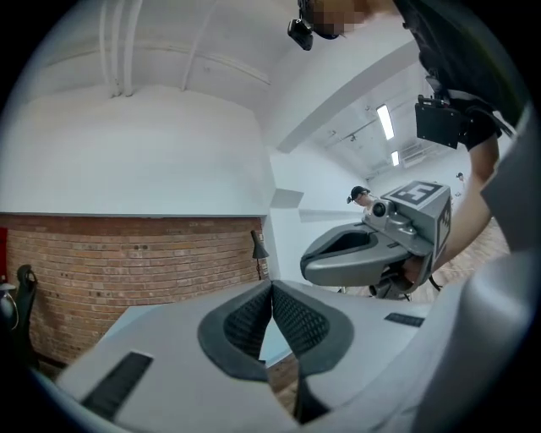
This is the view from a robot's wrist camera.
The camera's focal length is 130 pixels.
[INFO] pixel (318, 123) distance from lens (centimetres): 103
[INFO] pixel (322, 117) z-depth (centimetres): 95
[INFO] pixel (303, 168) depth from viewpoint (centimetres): 192
